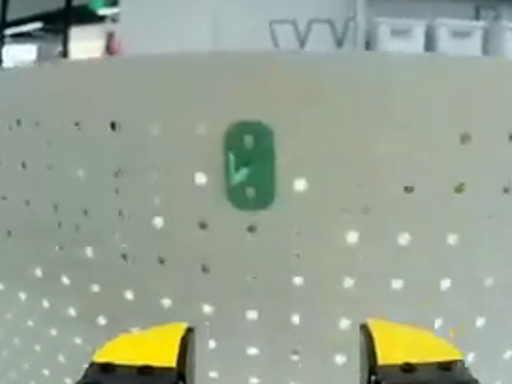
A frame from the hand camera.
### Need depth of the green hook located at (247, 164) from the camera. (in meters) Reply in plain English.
Relative to the camera, the green hook located at (247, 164) sits at a depth of 0.195 m.

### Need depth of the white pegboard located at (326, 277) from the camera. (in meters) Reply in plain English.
Relative to the camera, the white pegboard located at (326, 277) sits at a depth of 0.195 m.

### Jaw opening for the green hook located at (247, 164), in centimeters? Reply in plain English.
The width of the green hook located at (247, 164) is 2.6 cm.

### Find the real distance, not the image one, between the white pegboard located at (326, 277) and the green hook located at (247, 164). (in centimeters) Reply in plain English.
The distance of the white pegboard located at (326, 277) from the green hook located at (247, 164) is about 7.1 cm.

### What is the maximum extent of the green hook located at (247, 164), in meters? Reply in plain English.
In real life, the green hook located at (247, 164) is about 0.045 m long.

